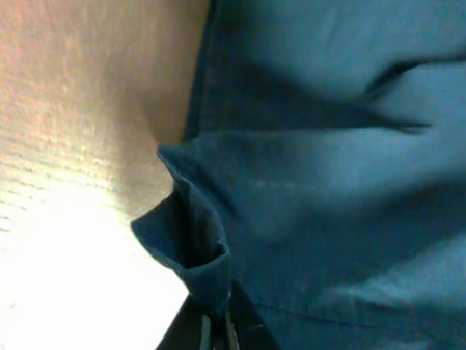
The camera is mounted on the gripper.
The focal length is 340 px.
Q1. What direction, left or right, puts the gripper in line with the navy garment at (356, 165)? Answer in JSON.
A1. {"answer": "right"}

Q2. Estimate how much forward motion is left before the fingertips draw level with the navy garment at (356, 165). In m, please. Round it. Answer in JSON.
A2. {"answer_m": 0.11}

